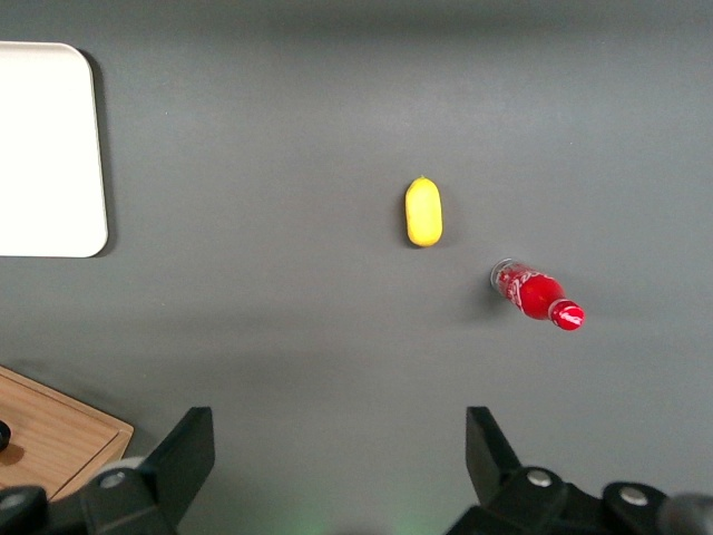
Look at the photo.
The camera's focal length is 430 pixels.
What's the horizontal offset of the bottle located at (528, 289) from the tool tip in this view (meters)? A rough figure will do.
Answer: right 0.19 m
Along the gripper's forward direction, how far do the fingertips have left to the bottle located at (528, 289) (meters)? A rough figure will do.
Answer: 0.31 m
